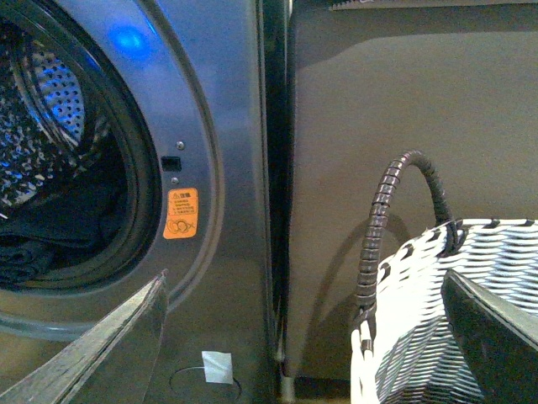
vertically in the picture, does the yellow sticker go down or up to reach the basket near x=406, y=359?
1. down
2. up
1. down
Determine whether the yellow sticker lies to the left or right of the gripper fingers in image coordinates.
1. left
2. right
1. left
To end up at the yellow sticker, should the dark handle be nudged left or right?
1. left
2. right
1. left
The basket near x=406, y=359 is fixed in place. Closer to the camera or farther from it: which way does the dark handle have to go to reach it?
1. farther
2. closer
1. farther
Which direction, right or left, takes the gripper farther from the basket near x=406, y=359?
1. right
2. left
2. left
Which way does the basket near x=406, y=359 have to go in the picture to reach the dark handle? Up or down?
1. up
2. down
1. up
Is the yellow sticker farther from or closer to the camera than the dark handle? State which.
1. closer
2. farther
2. farther
